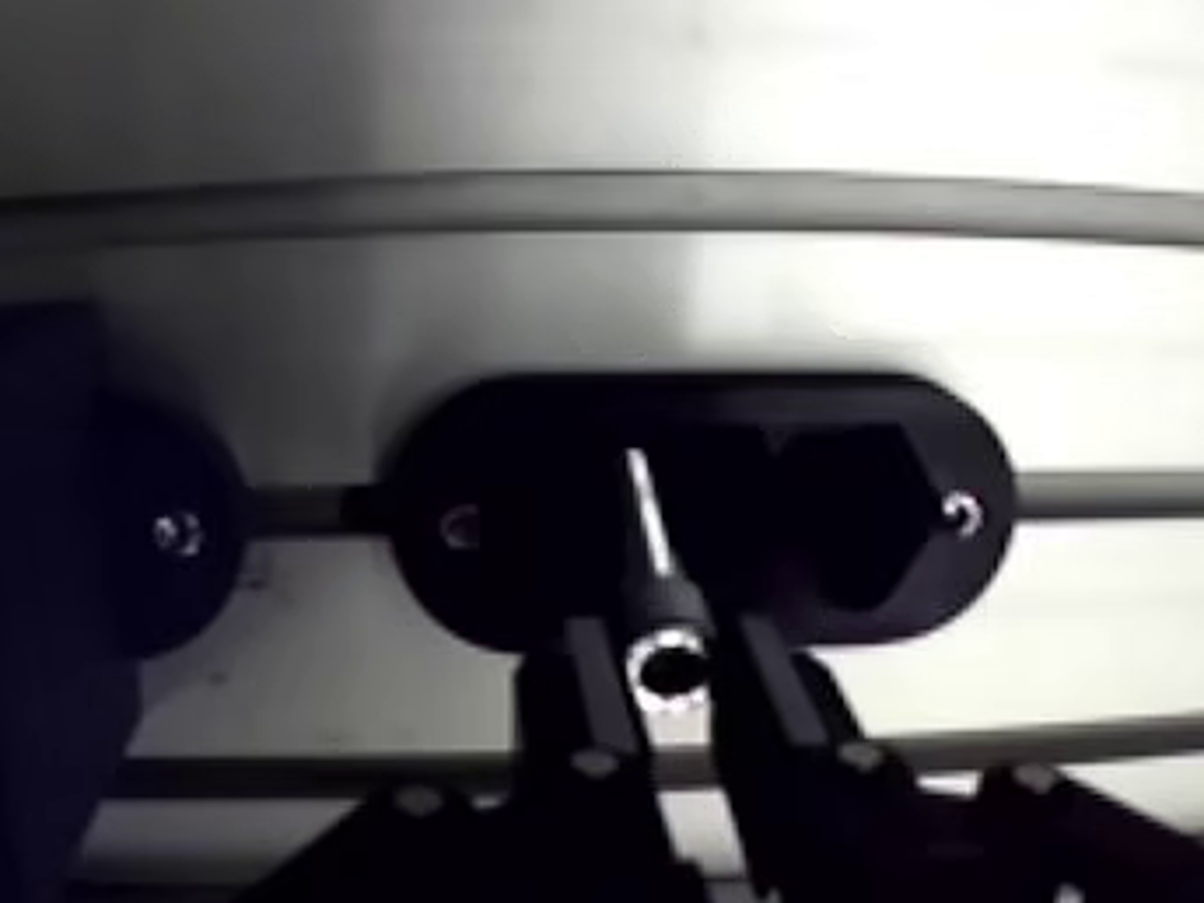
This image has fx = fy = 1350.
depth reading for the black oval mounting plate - 19 cm
